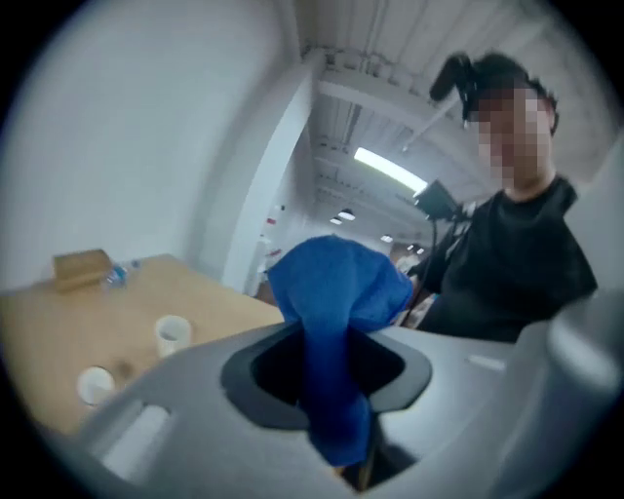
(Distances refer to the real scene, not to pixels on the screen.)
**Question:** What's the length of the vector from the spot at (393, 238) to the spot at (396, 141)? Round it.
**Answer:** ~285 cm

**Question:** Range to the spot at (396, 141)? Round it.
**Answer:** ~179 cm

**Question:** Judging by depth only, is the spot at (393, 238) nearer to the viewer than the spot at (314, 312)? Yes or no?
**Answer:** No

**Question:** Work out how far the spot at (327, 254) is from the camera's viewpoint. Round it.
**Answer:** ~11 cm

**Question:** I'd like the distance from the camera to the spot at (322, 368). Round it.
**Answer:** ~8 cm

**Question:** Report the depth value at the spot at (297, 151). Round it.
**Answer:** ~218 cm

